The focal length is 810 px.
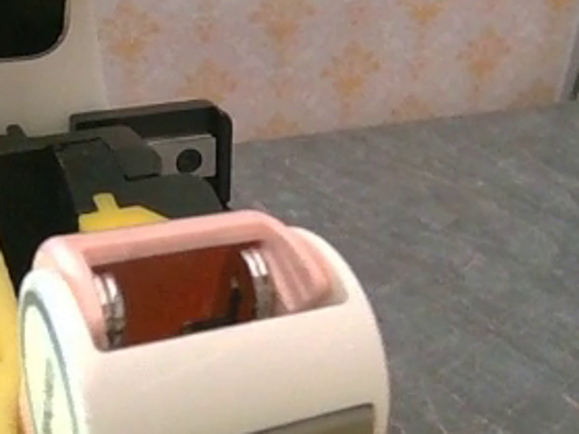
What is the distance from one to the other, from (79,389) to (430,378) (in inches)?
17.38

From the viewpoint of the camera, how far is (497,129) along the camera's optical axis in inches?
30.78

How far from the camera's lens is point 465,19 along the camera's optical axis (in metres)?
0.83

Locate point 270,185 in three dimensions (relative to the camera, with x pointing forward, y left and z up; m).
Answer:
(0.676, 0.017, 0.025)

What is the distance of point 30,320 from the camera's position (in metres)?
0.08

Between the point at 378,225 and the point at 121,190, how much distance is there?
0.49 metres

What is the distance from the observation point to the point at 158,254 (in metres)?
0.07

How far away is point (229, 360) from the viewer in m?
0.07

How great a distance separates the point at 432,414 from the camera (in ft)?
1.52

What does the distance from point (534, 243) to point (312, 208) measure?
162 mm

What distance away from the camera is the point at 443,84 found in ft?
2.81

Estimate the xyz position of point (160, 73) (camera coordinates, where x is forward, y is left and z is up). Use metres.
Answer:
(0.737, 0.117, 0.129)

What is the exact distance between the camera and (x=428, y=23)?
2.675 ft

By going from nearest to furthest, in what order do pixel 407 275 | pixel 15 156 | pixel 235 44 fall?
pixel 15 156, pixel 407 275, pixel 235 44

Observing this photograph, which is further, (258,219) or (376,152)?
(376,152)

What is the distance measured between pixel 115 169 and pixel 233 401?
0.294ft

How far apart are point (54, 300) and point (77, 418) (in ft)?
0.04

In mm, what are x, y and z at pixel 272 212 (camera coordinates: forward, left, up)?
(638, 14, 3)

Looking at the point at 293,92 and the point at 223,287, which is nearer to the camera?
the point at 223,287

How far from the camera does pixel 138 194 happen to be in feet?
0.48

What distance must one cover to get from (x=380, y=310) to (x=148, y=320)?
0.47 m

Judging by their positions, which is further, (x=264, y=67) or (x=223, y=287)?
(x=264, y=67)

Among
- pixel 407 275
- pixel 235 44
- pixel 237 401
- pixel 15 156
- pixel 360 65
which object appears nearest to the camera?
pixel 237 401
